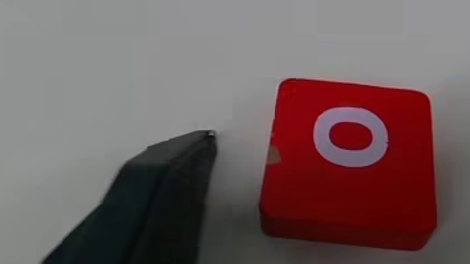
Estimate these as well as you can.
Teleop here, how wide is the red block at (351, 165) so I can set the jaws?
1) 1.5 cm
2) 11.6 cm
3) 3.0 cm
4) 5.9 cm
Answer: 3
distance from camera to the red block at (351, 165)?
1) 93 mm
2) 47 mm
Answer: 1
